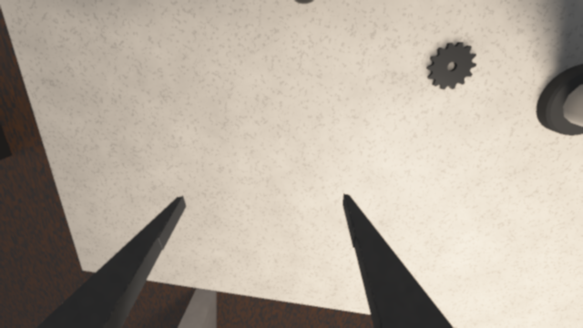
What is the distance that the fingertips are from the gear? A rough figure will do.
About 32 cm.
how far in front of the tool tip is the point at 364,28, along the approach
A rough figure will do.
About 24 cm.
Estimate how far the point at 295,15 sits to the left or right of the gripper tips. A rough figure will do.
Right by 2 cm.
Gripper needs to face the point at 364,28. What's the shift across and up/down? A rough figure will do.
Right by 11 cm, up by 8 cm.
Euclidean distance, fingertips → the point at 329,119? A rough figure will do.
About 25 cm.
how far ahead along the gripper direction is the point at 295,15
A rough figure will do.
About 25 cm.
